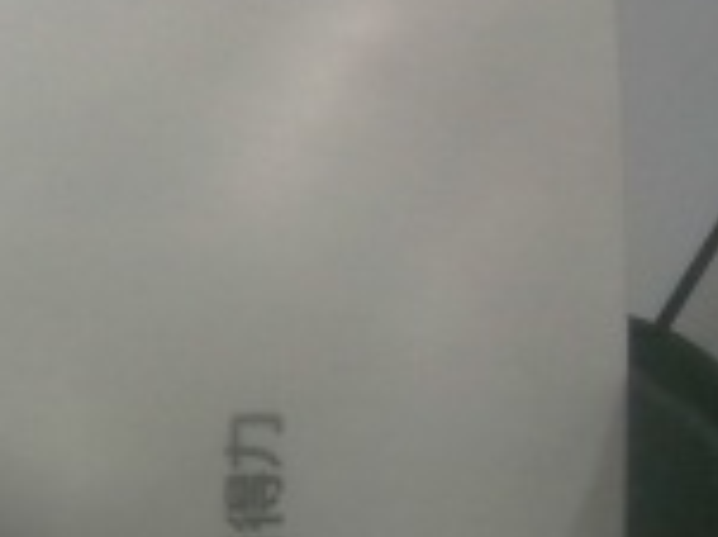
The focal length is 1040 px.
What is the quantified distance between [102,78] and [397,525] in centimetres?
4.2

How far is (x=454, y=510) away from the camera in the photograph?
8.5 cm

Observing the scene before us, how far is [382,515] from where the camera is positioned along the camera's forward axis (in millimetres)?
83

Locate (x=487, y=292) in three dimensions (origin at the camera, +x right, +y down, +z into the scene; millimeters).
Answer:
(10, 2, 86)

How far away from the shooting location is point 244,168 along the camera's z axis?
8.2 cm

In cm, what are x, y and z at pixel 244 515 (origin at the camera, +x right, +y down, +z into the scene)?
(-0.9, 1.9, 8.1)

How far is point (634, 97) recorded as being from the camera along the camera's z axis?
196mm

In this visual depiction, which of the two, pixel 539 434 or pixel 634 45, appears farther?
pixel 634 45

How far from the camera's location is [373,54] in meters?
0.085

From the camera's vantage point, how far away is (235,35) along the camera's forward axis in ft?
0.270

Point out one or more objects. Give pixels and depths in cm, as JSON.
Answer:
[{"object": "eraser", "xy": [240, 330], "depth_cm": 8.1}]

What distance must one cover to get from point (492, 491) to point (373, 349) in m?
0.015

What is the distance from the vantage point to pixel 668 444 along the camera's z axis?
0.084 meters

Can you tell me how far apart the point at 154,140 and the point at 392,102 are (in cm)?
1.9

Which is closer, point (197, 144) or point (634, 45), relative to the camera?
point (197, 144)

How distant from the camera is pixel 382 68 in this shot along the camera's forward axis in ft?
0.279

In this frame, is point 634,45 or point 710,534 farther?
point 634,45
